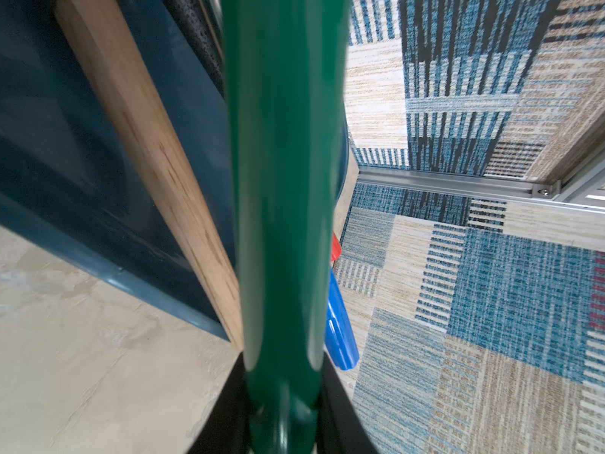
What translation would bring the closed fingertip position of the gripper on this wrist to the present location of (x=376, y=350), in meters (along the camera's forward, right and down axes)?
(0.484, 0.167, 0.207)

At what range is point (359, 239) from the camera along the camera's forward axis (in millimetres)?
663

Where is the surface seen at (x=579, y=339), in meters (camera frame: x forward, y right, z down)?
(0.471, 0.472, 0.179)

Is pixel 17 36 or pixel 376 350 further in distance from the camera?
pixel 376 350

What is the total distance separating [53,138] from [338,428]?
18.6cm

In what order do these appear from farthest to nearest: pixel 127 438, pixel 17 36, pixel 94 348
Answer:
1. pixel 127 438
2. pixel 94 348
3. pixel 17 36

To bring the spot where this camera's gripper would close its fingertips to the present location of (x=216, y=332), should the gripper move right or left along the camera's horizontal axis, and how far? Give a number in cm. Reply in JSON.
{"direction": "left", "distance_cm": 5.3}

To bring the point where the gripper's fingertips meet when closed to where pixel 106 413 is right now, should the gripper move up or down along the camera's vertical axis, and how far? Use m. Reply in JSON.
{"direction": "down", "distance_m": 0.086}

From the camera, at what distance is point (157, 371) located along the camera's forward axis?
0.726 ft

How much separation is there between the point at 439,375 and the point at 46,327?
0.611m

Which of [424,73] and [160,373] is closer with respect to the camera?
[160,373]

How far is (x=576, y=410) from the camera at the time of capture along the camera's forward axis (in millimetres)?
452

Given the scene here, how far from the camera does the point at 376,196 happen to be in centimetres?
67.7

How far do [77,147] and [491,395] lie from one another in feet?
2.224

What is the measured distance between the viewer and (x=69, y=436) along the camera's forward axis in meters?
0.168

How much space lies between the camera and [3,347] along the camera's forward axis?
0.427ft

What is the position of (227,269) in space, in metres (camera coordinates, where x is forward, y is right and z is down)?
(0.156, -0.048, 0.024)

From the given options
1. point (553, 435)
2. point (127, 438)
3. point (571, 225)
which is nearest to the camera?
point (127, 438)

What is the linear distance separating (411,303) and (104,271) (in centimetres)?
59.4

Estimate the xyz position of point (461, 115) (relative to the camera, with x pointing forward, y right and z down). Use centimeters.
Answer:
(42.7, 25.8, -17.1)

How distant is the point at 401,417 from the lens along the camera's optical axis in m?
0.530

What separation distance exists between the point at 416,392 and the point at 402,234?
1.016 feet

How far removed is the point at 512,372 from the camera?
0.490 metres

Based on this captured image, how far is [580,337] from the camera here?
1.547ft

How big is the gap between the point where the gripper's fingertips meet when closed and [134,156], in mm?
118

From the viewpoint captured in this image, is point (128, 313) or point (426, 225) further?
point (426, 225)

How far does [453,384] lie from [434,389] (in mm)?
36
